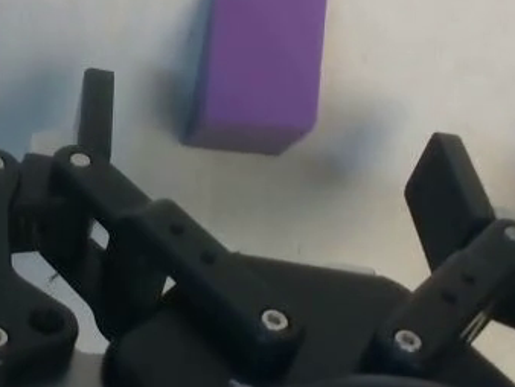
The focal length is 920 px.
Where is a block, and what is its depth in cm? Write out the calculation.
Position in the image: (256, 104)
Endpoints: (202, 50), (321, 62)
Apparent size = sqrt((321 - 202)^2 + (62 - 50)^2) = 120 px
Actual size: about 3.0 cm
Distance = focal length * actual size / apparent size = 920 * 3.0 / 120 = 23.0 cm
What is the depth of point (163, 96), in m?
0.27
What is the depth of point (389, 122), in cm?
27.0
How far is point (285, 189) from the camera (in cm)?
28.7
